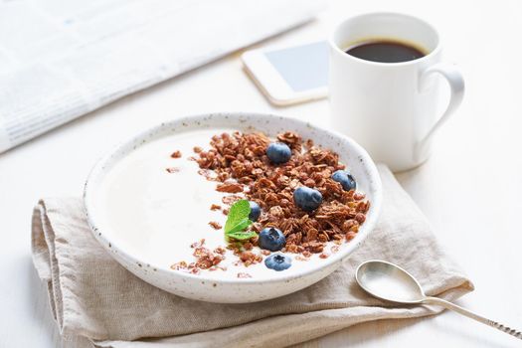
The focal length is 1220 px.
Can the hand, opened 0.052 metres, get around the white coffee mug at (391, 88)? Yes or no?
No.

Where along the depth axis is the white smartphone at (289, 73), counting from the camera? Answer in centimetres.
Roughly 93.8 centimetres.

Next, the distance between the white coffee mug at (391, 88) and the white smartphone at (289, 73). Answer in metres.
Close to 0.154 metres.

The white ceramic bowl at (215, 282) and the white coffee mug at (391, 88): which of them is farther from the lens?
Farther: the white coffee mug

